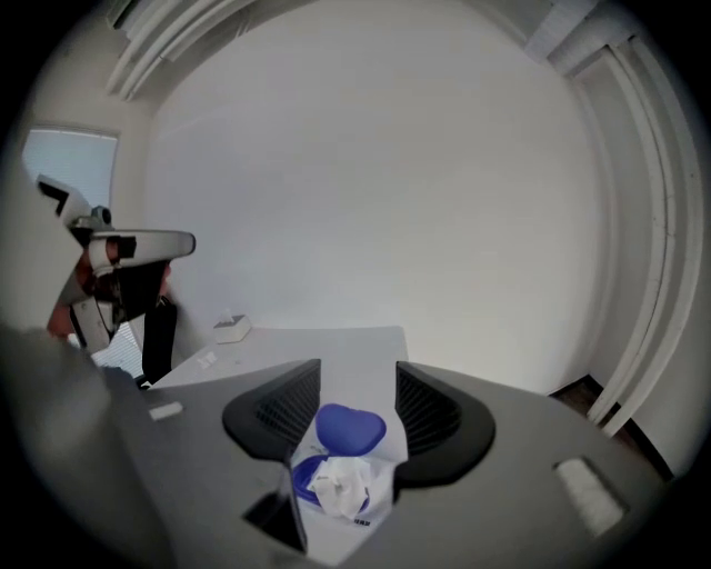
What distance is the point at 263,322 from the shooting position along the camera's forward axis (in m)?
0.663

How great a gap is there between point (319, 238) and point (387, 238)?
22.2cm

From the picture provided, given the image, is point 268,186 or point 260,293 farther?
point 260,293

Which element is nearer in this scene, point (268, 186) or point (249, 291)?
point (268, 186)

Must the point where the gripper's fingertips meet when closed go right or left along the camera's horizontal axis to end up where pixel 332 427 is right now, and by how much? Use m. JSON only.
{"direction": "left", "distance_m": 0.030}

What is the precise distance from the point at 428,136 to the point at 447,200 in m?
0.218

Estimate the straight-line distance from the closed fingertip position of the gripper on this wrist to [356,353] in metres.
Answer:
0.405

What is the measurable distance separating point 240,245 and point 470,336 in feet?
3.190

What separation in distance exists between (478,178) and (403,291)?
447 millimetres

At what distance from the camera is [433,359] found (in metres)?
0.597

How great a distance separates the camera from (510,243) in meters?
0.447

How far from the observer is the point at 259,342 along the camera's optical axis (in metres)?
0.569

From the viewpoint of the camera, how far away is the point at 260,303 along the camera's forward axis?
2.110 ft

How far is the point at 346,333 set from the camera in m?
0.585

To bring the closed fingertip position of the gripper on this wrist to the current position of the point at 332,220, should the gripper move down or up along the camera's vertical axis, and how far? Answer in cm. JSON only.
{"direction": "up", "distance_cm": 24.9}

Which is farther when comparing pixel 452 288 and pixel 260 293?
pixel 260 293

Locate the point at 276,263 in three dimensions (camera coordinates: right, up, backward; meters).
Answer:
(-0.307, 0.065, -0.589)

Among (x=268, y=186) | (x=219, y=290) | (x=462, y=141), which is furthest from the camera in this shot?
(x=219, y=290)

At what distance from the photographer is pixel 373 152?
44.5cm

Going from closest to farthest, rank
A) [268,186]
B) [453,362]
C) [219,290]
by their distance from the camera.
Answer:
1. [268,186]
2. [453,362]
3. [219,290]

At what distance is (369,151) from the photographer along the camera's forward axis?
44.6 cm

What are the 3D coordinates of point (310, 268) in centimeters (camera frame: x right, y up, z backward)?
(-16.6, 4.5, -57.3)

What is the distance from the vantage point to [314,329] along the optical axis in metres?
0.634

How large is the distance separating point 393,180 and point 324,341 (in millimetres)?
570

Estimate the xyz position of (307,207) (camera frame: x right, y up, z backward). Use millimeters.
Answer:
(-169, 247, -519)

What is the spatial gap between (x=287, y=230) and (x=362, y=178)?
0.308 m

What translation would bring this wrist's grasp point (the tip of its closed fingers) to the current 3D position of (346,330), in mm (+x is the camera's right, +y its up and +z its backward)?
(-37, -130, -498)
